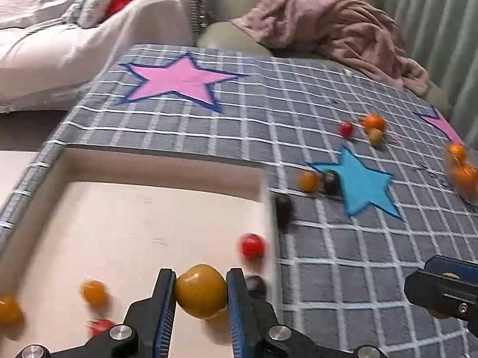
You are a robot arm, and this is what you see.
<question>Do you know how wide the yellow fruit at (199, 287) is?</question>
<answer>20 mm.</answer>
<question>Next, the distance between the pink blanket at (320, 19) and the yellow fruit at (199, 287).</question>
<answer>1012 mm.</answer>
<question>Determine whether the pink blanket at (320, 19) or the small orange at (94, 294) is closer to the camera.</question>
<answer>The small orange.</answer>
